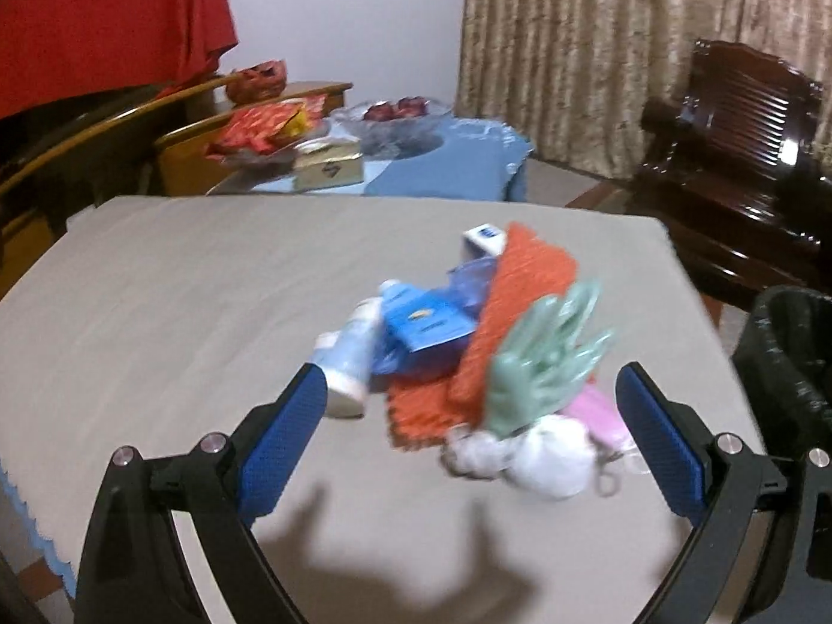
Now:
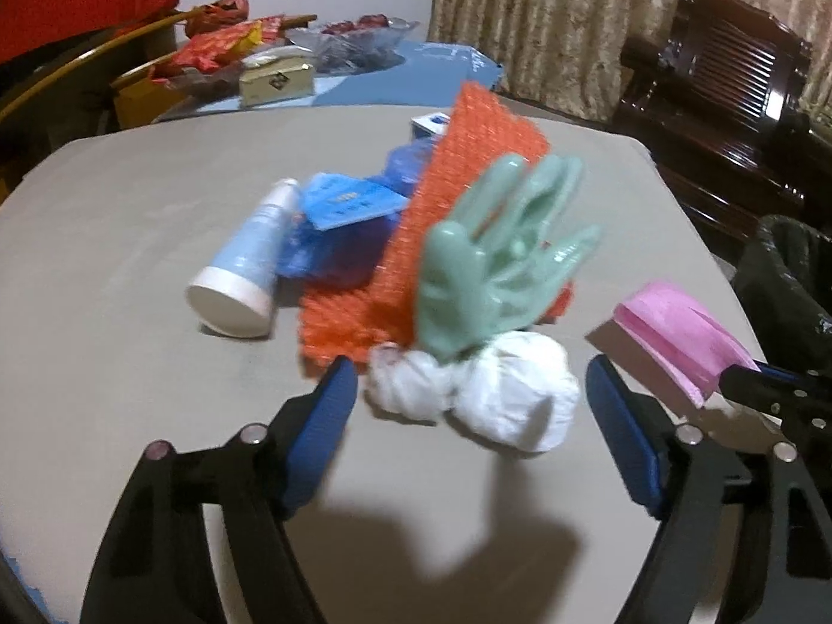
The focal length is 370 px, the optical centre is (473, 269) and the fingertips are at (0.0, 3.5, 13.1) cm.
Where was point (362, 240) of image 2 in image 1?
[439, 349]
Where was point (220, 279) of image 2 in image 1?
[332, 378]
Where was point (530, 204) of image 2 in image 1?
[562, 325]
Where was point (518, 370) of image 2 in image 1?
[553, 443]
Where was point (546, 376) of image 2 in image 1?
[572, 447]
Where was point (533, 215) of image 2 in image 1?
[564, 332]
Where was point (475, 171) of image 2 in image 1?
[522, 304]
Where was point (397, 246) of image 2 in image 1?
[469, 361]
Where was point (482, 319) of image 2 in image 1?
[528, 409]
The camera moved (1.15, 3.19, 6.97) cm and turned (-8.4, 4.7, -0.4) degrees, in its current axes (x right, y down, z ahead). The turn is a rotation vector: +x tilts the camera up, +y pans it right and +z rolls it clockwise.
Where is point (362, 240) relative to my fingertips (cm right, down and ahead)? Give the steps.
Same point in image 1: (439, 349)
Lens distortion: small
Without the rotation = (439, 349) rotated by (8.4, -4.7, 0.4) degrees = (409, 294)
Disparity in y = 294 - 240 = 54 px
Pixels from centre = 294 - 269 = 25 px
Depth = (focal length * move down - pixels from centre * move ahead) / disparity = (370 * 3.19 - 25 * 6.97) / 54 = (1180.3 - 174.25) / 54 = 1006.05 / 54 = 18.6 cm
Right of the camera ≈ -5.8 cm
Down from the camera ≈ -1.5 cm
Offset = (right, down, depth) - fingertips = (-5.8, -1.5, 18.6) - (0.0, 3.5, 13.1) = (-5.8, -5.0, 5.5) cm
Would the fingertips close on that exact spot? no
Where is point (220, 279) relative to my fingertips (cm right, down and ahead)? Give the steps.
Same point in image 1: (332, 378)
Lens distortion: too large to triangulate
Depth by eye ≈ 14.9 cm
Right of the camera ≈ -12.3 cm
Down from the camera ≈ 0.5 cm
Offset = (right, down, depth) - fingertips = (-12.3, 0.5, 14.9) - (0.0, 3.5, 13.1) = (-12.3, -3.0, 1.8) cm
Would the fingertips close on that exact spot? no
